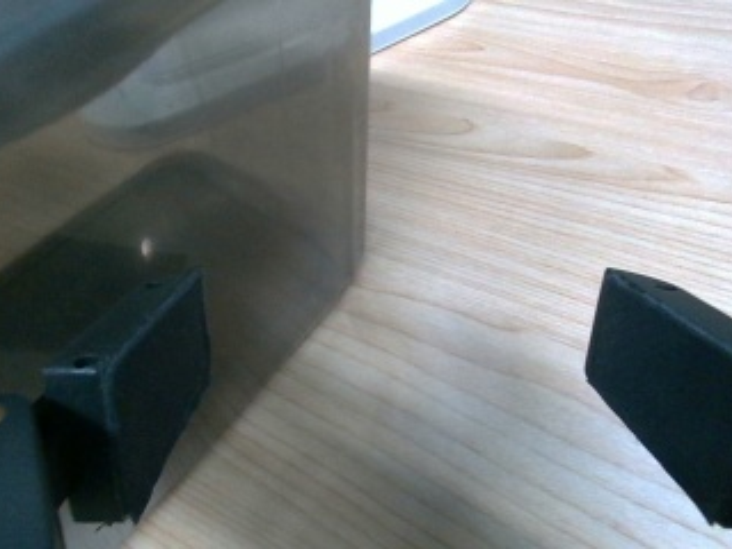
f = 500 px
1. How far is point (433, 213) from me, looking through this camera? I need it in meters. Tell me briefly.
The camera is separated from point (433, 213) by 0.199 meters.
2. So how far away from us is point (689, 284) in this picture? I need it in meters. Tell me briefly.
Point (689, 284) sits 0.171 meters from the camera.
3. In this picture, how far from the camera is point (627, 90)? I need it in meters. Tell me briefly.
Point (627, 90) has a depth from the camera of 0.234 meters.
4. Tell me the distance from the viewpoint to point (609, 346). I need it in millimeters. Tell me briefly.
Point (609, 346) has a depth from the camera of 88 millimeters.
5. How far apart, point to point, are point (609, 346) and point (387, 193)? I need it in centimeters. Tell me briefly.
Straight-line distance, point (609, 346) to point (387, 193): 13.3 centimeters.
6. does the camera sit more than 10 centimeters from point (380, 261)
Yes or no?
Yes
